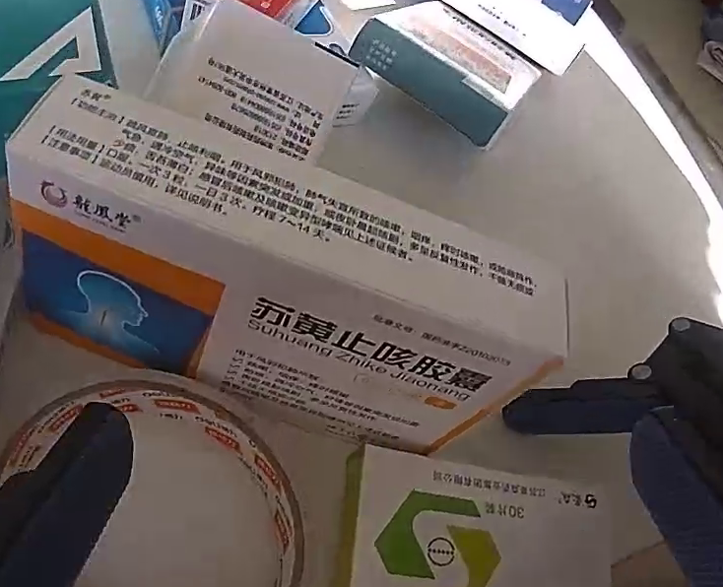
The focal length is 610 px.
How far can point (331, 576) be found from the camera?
0.157 meters

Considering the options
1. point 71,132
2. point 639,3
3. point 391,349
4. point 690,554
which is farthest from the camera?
point 639,3

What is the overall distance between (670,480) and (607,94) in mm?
339

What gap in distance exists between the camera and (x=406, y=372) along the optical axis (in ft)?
0.471

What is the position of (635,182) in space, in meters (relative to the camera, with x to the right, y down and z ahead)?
(0.157, -0.061, 0.318)

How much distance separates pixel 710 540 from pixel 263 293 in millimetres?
96

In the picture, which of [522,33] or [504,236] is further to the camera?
[522,33]

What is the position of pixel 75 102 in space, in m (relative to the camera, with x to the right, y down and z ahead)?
(-0.059, -0.038, 0.110)

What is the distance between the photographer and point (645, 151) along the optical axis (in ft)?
1.122

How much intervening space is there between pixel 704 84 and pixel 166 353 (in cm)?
82.3

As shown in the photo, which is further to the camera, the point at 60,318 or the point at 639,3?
the point at 639,3

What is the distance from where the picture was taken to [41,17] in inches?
4.95

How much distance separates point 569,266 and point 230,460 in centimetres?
17.0

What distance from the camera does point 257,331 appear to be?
0.138 meters

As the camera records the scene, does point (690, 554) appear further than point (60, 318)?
No

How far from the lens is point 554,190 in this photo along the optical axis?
28.3cm

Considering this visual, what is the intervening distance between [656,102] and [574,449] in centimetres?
30.0

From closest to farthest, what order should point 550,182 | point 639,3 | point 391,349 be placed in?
1. point 391,349
2. point 550,182
3. point 639,3

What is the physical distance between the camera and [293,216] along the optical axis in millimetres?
119

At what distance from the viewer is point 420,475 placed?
0.175 m

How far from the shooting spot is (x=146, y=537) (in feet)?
0.471

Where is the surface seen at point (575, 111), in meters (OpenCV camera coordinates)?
(0.127, -0.106, 0.332)

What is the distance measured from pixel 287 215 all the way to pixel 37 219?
2.15 inches
